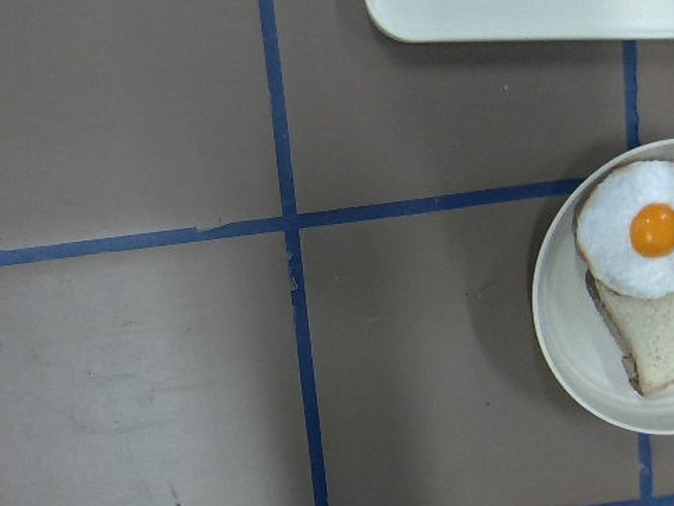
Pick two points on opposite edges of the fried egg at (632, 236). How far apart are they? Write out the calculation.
True size ≈ 8.8 cm
Edge pixels: (632, 163), (632, 296)
Size in pixels = 296 − 163 = 133 px
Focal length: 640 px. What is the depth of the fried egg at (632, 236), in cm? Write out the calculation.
Distance = focal length × true size ÷ size in pixels = 640 × 8.8 ÷ 133 = 42.3 cm
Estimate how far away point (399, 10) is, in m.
0.422
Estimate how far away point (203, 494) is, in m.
0.466
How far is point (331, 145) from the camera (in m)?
0.436
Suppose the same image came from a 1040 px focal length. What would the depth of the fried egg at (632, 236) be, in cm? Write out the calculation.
Distance = focal length × true size ÷ size in pixels = 1040 × 8.8 ÷ 133 = 68.8 cm
